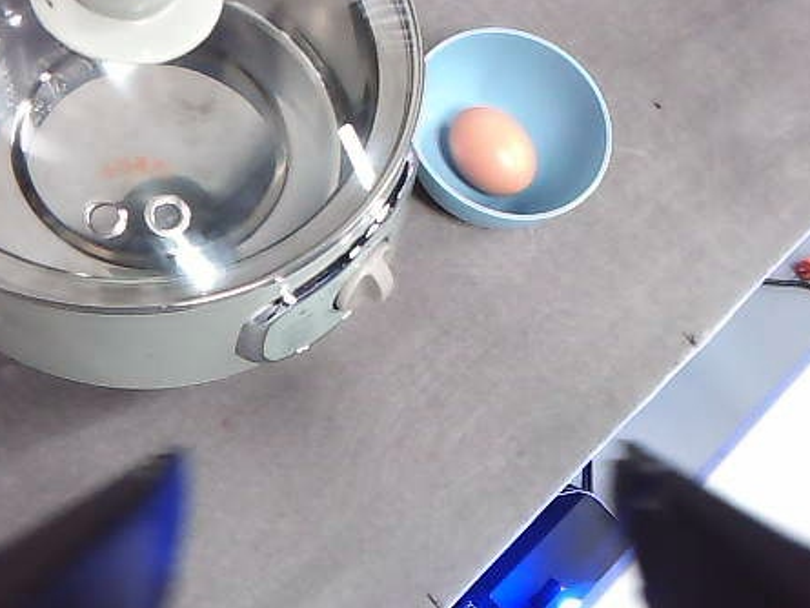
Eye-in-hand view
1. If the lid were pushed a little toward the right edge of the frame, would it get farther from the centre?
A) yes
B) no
B)
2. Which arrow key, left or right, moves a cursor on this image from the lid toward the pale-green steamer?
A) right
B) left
B)
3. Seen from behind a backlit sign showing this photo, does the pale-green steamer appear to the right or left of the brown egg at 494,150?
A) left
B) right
B)
